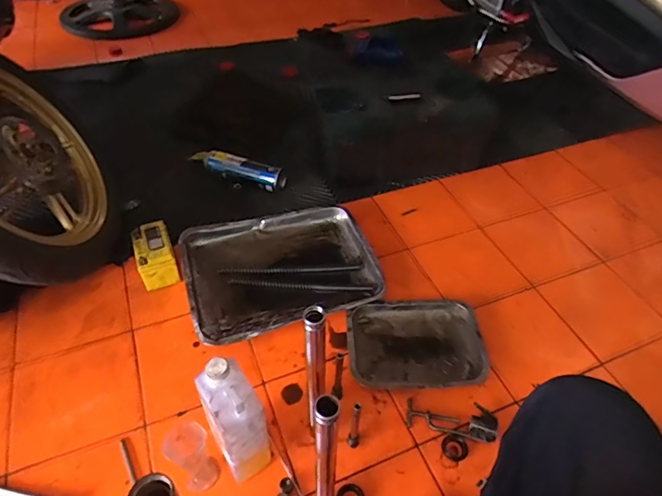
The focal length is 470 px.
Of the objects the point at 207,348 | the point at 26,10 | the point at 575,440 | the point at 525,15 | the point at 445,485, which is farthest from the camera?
the point at 26,10

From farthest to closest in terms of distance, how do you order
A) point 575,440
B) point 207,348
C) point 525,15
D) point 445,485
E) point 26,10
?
1. point 26,10
2. point 525,15
3. point 207,348
4. point 445,485
5. point 575,440

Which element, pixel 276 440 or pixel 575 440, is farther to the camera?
pixel 276 440

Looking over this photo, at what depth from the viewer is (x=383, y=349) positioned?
34.70 inches

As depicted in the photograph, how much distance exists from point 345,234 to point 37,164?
62.6 centimetres

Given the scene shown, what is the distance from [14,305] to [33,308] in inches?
1.93

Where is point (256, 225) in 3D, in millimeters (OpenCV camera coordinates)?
(-169, -51, 1072)

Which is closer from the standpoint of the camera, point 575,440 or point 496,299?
point 575,440

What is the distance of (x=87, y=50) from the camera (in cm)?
177.6

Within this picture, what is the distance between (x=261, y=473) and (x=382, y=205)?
0.673m

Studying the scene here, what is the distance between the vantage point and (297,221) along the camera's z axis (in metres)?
1.089

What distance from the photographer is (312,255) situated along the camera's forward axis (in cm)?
105.9

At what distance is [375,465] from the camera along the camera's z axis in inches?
29.10

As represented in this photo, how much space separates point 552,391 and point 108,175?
1.104 m

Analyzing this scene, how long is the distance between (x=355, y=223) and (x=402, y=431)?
0.471 metres

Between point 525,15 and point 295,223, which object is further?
point 525,15

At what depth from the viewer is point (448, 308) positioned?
0.919m

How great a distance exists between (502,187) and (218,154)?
770mm

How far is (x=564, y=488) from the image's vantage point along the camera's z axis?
1.399ft

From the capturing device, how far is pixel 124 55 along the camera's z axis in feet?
5.831

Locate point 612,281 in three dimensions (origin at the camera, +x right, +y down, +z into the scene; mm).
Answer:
(612, 73, 997)

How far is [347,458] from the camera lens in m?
0.742

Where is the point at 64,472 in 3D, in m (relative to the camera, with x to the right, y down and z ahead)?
(-0.404, 0.341, 0.725)
